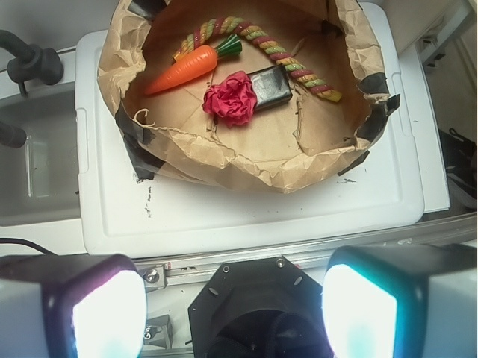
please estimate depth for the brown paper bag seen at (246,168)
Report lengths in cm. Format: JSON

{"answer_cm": 18.2}

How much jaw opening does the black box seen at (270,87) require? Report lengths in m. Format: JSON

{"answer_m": 0.041}

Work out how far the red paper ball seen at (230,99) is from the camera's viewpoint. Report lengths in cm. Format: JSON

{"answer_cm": 26.4}

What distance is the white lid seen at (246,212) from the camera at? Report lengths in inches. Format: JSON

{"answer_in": 11.1}

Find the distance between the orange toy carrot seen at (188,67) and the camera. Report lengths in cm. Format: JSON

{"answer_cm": 28.4}

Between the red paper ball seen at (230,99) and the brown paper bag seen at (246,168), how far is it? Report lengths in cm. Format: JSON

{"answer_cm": 11.4}

